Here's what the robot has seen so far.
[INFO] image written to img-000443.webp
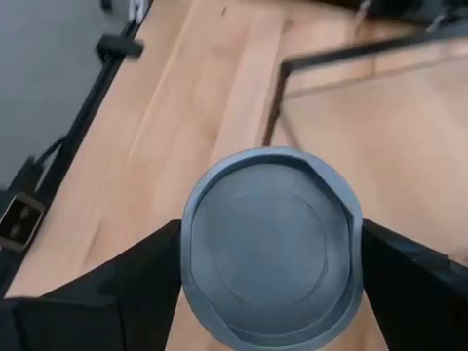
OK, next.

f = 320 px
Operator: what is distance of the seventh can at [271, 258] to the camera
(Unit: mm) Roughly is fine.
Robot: 112
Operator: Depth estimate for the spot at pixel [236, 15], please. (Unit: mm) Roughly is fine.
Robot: 466
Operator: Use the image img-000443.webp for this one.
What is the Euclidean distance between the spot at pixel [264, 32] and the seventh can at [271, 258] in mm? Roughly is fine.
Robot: 414
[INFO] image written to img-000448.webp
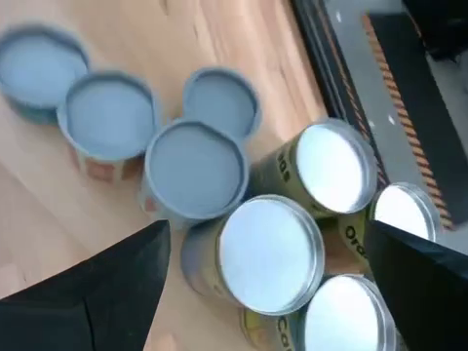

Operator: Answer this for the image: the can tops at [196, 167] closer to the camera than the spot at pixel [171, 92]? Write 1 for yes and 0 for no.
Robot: 1
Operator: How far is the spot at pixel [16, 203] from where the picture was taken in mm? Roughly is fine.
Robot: 352
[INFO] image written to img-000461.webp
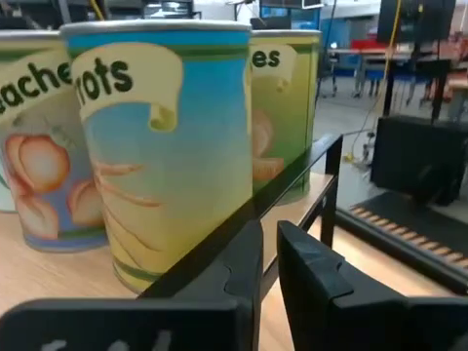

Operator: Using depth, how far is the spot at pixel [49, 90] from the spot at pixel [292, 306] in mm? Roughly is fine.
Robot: 131
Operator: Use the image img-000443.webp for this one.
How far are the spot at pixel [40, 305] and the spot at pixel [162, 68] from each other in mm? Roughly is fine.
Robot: 417
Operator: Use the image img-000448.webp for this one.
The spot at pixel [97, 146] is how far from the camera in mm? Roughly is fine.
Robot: 207
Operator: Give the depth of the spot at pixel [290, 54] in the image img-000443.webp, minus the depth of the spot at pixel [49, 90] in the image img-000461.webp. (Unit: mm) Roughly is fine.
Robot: 298
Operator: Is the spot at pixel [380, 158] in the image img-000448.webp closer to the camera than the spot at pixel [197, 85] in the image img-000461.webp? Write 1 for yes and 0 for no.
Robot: 0
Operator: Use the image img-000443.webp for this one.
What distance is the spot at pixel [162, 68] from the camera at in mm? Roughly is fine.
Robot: 419
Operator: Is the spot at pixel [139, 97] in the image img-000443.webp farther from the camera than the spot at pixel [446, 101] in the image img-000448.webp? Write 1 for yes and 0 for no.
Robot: 0
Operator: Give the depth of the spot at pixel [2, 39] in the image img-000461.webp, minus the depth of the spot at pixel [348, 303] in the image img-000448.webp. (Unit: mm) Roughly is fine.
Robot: -61
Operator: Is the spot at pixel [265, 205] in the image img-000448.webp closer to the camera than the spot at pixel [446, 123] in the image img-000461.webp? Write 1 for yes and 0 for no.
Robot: 1
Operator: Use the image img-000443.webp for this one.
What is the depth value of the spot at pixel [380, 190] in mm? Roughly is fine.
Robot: 192
